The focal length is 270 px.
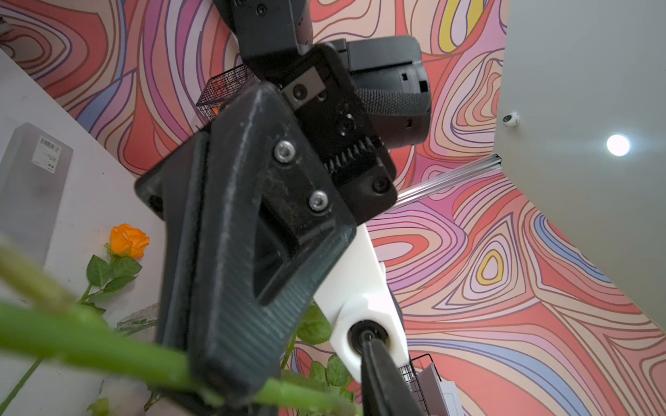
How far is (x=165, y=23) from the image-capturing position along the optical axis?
512 mm

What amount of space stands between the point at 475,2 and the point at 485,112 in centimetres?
28.1

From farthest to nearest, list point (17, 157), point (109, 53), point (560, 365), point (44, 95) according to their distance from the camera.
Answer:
point (560, 365) → point (109, 53) → point (44, 95) → point (17, 157)

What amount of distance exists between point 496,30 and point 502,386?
0.74 metres

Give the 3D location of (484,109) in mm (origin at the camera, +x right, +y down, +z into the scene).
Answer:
(428, -260, 773)

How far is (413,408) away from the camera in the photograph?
6.4cm

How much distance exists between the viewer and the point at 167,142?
657 mm

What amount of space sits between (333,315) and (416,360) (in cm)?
59.8

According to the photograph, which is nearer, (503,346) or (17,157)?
(17,157)

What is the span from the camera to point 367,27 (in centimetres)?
58.1

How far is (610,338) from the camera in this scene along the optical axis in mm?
572

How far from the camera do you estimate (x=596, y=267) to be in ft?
2.14

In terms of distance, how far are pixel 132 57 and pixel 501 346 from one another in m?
0.97

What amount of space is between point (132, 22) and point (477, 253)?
3.058 ft

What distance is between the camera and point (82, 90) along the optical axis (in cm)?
54.5

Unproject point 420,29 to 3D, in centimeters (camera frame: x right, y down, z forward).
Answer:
(19.6, -37.3, 60.3)

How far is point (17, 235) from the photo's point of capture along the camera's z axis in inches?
13.91

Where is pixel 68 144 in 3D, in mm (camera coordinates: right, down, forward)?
(-499, -112, 494)

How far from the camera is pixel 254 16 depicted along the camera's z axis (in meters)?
0.17

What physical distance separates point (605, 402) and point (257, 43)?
78.3 cm

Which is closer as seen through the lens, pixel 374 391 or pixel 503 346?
pixel 374 391

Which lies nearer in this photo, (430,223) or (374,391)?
(374,391)

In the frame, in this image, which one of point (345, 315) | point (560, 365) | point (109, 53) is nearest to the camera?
point (345, 315)
